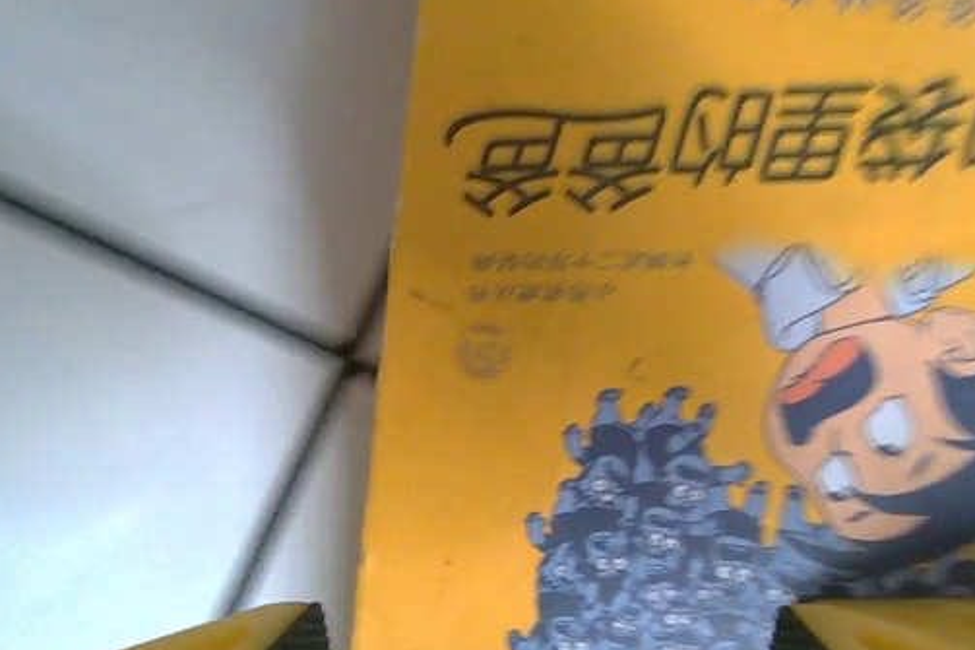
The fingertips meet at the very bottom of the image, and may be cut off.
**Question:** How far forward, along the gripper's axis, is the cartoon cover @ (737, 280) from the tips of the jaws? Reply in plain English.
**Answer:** 4.6 cm ahead.

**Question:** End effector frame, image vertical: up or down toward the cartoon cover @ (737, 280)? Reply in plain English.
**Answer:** The gripper should go up.

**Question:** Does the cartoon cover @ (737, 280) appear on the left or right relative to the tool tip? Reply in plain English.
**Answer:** Looks like right.

